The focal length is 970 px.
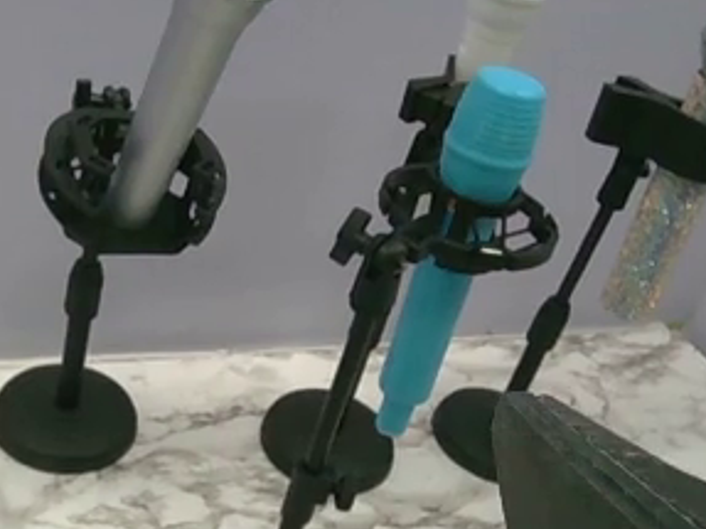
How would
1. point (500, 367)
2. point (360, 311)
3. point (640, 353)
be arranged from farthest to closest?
point (640, 353) > point (500, 367) > point (360, 311)

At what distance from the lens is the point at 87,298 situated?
649mm

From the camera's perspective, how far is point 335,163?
2.614 ft

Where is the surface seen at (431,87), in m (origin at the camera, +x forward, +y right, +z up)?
(0.623, 0.049, 0.112)

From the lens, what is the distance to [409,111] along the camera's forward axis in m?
0.622

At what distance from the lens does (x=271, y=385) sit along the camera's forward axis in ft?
2.717

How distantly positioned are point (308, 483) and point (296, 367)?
330 millimetres

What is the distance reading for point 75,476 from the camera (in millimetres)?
678

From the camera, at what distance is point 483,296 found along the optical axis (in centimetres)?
95.8

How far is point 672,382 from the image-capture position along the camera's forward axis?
1.002 m

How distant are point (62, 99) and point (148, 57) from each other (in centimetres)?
6.8

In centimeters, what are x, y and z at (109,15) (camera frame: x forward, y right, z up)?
(64.7, -16.6, 16.8)

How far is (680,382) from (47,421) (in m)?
0.638

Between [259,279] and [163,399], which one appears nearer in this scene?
[163,399]

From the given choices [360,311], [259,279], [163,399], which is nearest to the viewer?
[360,311]

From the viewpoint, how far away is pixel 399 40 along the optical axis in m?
0.756

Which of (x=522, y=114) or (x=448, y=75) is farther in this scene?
(x=448, y=75)

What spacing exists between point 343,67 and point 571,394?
39.7 cm

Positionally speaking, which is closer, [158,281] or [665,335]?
[158,281]

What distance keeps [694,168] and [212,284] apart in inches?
15.10

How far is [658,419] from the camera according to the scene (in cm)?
94.3

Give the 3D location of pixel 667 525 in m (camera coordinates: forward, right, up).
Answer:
(0.094, 0.030, -0.025)

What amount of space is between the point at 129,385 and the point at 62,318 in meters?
0.077
